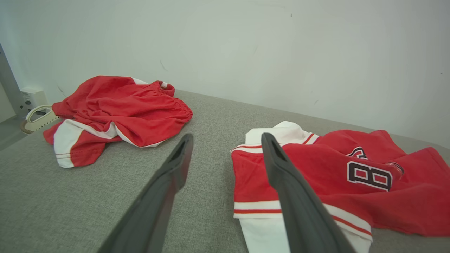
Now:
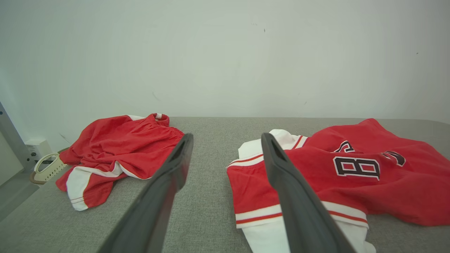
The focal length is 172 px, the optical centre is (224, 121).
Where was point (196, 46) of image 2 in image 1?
[215, 19]
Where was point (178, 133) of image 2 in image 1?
[182, 105]
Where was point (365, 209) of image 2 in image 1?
[371, 221]
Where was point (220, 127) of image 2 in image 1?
[227, 109]
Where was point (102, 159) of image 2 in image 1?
[97, 117]
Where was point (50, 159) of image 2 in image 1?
[44, 111]
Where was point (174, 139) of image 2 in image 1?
[177, 111]
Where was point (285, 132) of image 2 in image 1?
[296, 126]
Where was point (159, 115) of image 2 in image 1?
[164, 84]
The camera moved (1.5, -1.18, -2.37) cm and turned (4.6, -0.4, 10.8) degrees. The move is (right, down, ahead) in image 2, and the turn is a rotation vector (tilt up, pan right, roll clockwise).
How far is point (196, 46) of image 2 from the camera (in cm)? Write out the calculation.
Same point in image 1: (215, 19)
Lens distortion: small
Without the rotation = (215, 19) rotated by (-4.6, 0.4, -10.8) degrees = (200, 40)
Disparity in y = 40 − 46 = -6 px, too small to triangulate
Depth by eye ≈ 56.0 cm
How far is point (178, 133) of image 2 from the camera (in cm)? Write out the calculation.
Same point in image 1: (182, 105)
Lens distortion: small
Without the rotation = (182, 105) rotated by (-4.6, 0.4, -10.8) degrees = (182, 127)
Disparity in y = 127 − 133 = -6 px, too small to triangulate
Depth by eye ≈ 32.4 cm
